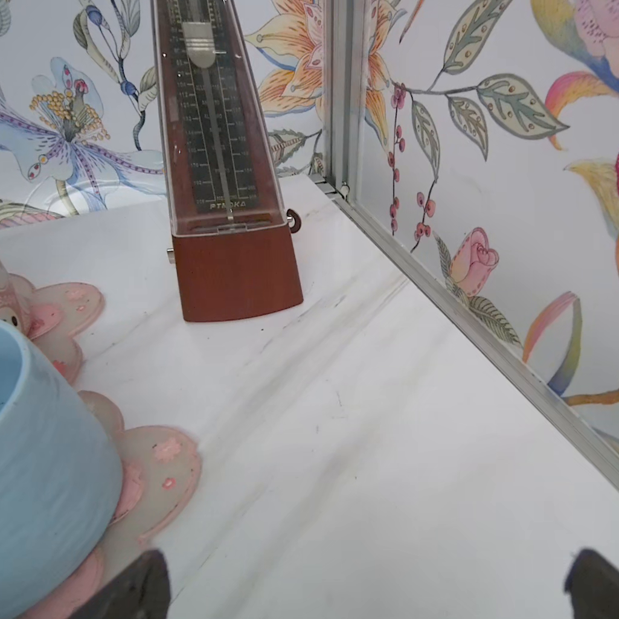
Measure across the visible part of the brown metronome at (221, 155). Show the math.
True span ≈ 6.6 cm
Edge pixels: (165, 163), (269, 149)
Span in the image = √((269 - 165)² + (163 - 149)²) = 105 px
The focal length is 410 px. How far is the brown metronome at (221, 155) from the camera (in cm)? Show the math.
Depth = focal length · true span / span in the image = 410 · 6.6 / 105 = 25.8 cm
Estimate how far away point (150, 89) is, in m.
0.42
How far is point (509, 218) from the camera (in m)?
0.34
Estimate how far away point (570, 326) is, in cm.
31.6
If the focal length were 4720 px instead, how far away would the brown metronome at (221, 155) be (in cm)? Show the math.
Depth = focal length · true span / span in the image = 4720 · 6.6 / 105 = 296.7 cm
